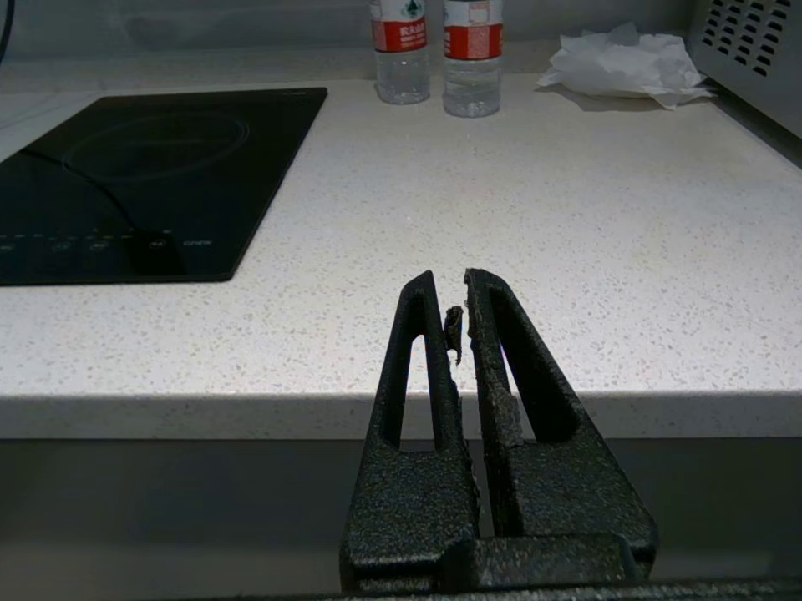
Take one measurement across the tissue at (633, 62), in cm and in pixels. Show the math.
Physical size ≈ 15.8 cm
Opposite edges: (560, 50), (700, 74)
Size in the image = √((700 - 560)² + (74 - 50)²) = 142 px
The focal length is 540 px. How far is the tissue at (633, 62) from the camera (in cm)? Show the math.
Distance = focal length · physical size / size in the image = 540 · 15.8 / 142 = 60.1 cm
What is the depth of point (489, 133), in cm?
54.8
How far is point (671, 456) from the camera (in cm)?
30.7
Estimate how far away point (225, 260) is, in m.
0.375
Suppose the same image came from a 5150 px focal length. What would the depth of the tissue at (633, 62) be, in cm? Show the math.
Distance = focal length · physical size / size in the image = 5150 · 15.8 / 142 = 573.0 cm
